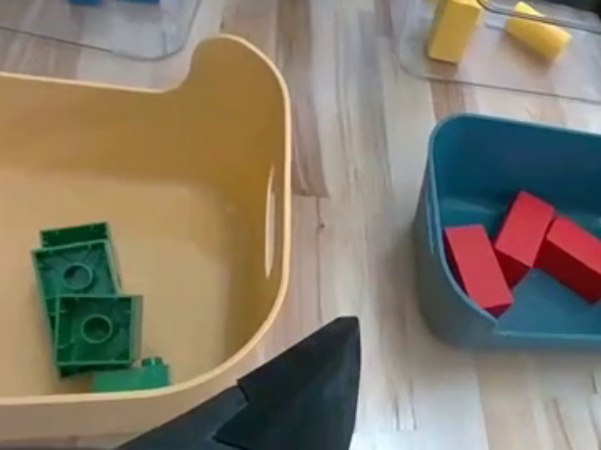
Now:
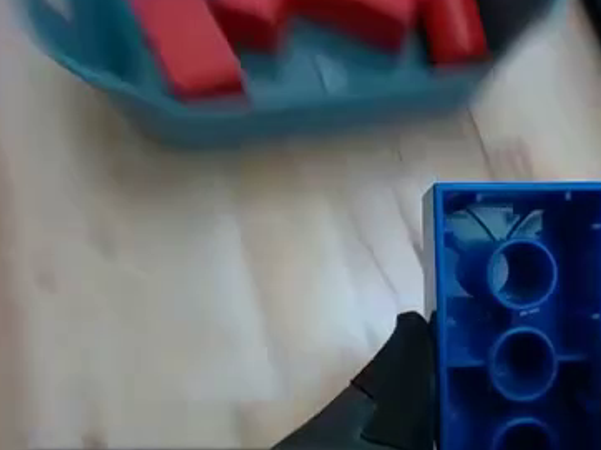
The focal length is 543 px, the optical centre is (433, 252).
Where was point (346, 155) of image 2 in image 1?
[555, 370]
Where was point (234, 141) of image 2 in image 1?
[491, 347]
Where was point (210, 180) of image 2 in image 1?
[466, 370]
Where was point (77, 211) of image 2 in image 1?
[379, 375]
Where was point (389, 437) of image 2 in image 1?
on the gripper
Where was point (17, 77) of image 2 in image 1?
[349, 268]
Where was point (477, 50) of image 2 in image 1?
out of view
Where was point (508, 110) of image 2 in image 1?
out of view
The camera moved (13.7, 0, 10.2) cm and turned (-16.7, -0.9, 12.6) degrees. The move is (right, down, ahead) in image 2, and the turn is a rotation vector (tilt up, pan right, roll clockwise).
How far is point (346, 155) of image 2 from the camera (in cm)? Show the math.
In image 1: (555, 370)
Lens distortion: small
With the camera's turn undone = (555, 370) rotated by (16.7, 0.9, -12.6) degrees = (568, 181)
Shift in x = 568 - 346 = 222 px
Pixels from centre = 568 - 433 = 135 px
Depth = (focal length · move right - pixels from centre · move ahead) / shift = (543 · 13.7 - 135 · 10.2) / 222 = (7439.1 - 1377) / 222 = 6062.1 / 222 = 27.3 cm
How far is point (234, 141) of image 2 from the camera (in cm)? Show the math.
In image 1: (491, 347)
Lens distortion: small
With the camera's turn undone = (491, 347) rotated by (16.7, 0.9, -12.6) degrees = (501, 173)
Shift in x = 501 - 234 = 267 px
Pixels from centre = 501 - 433 = 68 px
Depth = (focal length · move right - pixels from centre · move ahead) / shift = (543 · 13.7 - 68 · 10.2) / 267 = (7439.1 - 693.6) / 267 = 6745.5 / 267 = 25.3 cm
